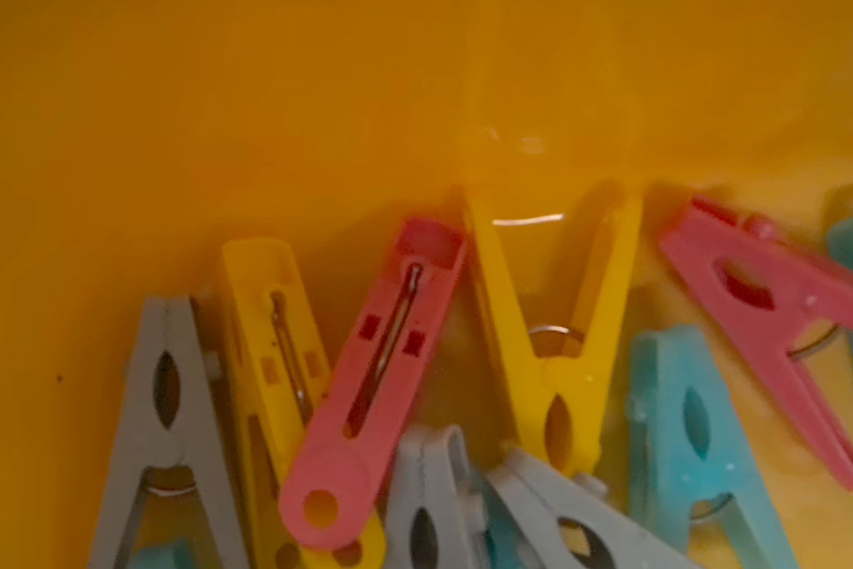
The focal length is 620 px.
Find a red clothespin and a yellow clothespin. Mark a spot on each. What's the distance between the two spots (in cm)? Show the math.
Red clothespin: at (356, 426), depth ≈ 9.6 cm
Yellow clothespin: at (276, 361), depth ≈ 9.7 cm
Offset in the image plane ≈ 1.6 cm
Depth offset = 9.7 - 9.6 = 0.1 cm
Distance = √(offset in the image plane² + depth offset²) = √(1.6² + 0.1²) = 1.6 cm
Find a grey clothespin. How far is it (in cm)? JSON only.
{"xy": [166, 434], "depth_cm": 10.5}
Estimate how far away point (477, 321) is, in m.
0.11
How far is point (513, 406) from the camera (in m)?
0.10
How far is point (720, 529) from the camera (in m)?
0.11
